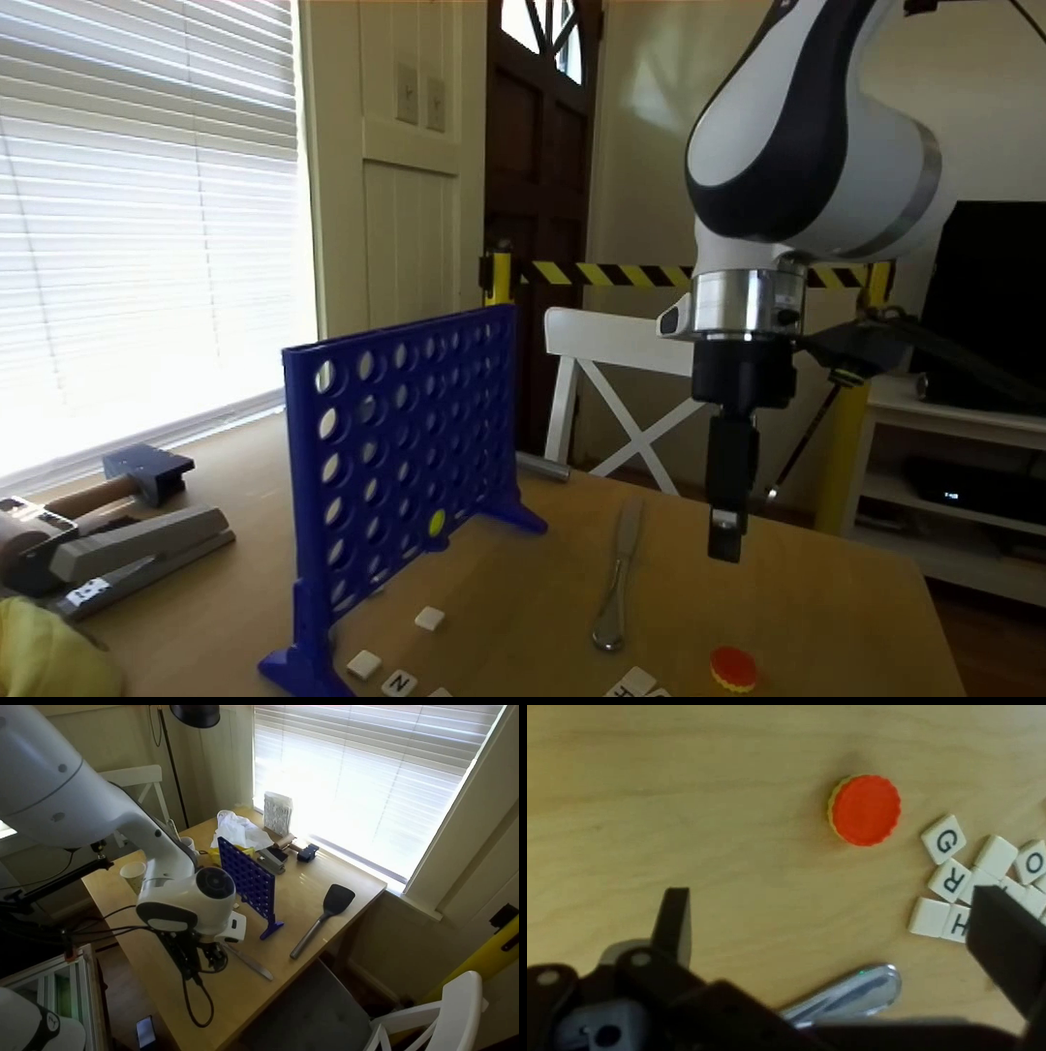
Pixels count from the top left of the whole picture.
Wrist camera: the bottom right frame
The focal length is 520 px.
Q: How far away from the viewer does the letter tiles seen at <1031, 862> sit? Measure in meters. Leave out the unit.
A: 0.275
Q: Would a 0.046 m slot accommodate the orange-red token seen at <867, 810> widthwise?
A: yep
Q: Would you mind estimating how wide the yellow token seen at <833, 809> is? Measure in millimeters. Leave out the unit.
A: 34
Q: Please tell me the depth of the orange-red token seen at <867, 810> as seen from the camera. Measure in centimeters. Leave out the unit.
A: 22.9
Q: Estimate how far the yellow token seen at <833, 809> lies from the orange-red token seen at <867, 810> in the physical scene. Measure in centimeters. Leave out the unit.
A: 1.5
